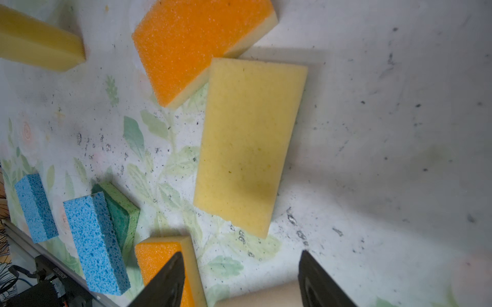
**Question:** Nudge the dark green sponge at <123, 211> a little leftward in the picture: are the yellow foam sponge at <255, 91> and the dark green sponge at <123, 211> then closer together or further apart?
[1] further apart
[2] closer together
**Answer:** [1]

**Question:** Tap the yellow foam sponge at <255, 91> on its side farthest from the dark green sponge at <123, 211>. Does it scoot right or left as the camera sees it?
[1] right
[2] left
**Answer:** [2]

